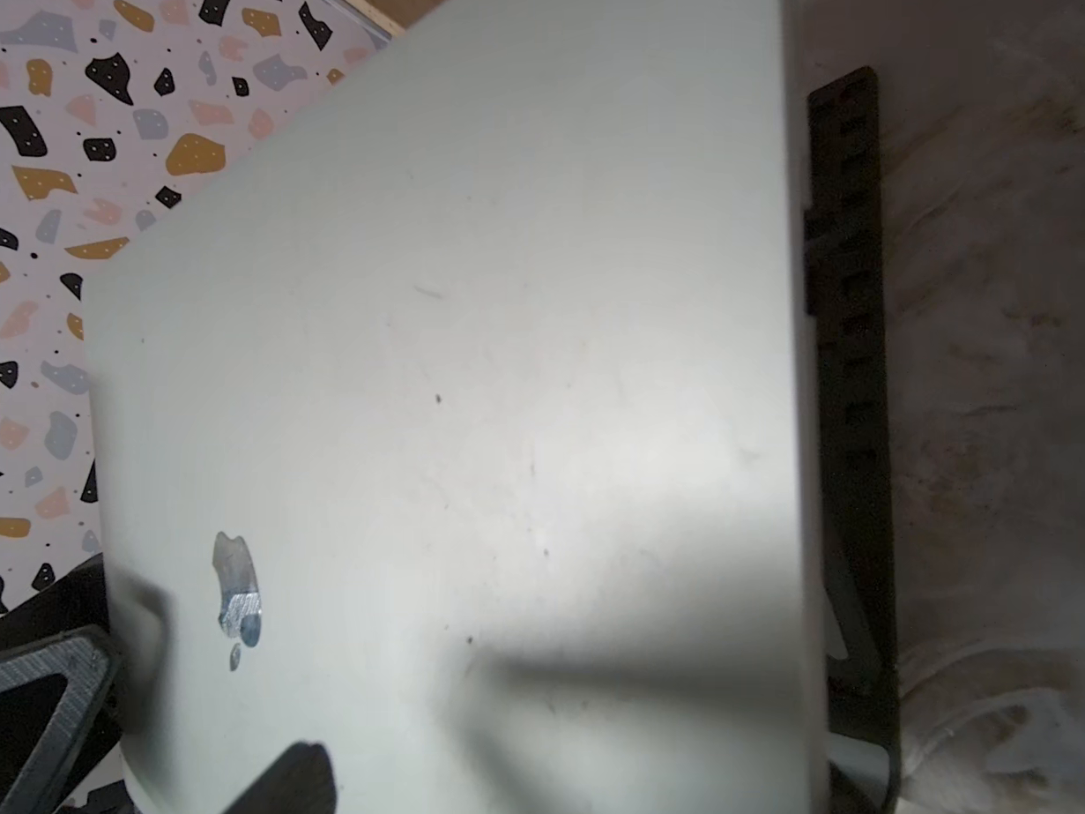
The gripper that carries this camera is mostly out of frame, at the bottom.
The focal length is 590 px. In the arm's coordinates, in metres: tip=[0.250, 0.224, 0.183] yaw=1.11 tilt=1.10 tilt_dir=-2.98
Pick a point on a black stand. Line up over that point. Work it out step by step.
Black stand: pixel (850, 272)
Where the gripper would land: (555, 771)
Error right in the image ≈ 0.006 m
Error up in the image ≈ 0.152 m
Image right, in the arm's axes = (cos(yaw), sin(yaw)) = (cos(1.11), sin(1.11)) = (0.445, 0.896)
Image up, in the arm's axes = (-sin(yaw), cos(yaw)) = (-0.896, 0.445)
Move = error right * image right + error up * image up = 0.006 * (0.445, 0.896) + 0.152 * (-0.896, 0.445) = (-0.134, 0.073) m
Target = tip + move = (0.250, 0.224) + (-0.134, 0.073) = (0.116, 0.297) m
Length of the move = sqrt((-0.134)^2 + 0.073^2) = 0.153 m
Lined up before moving (within 0.02 m)? 0.153 >= 0.02, so no
